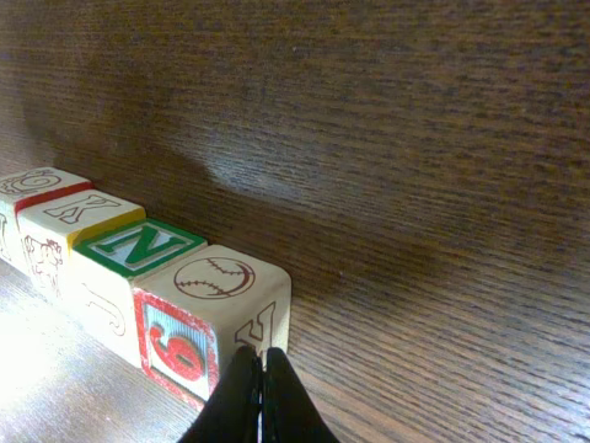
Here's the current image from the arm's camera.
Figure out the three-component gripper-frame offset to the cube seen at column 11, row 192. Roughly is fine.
9 cm to the left / 2 cm up / 6 cm forward
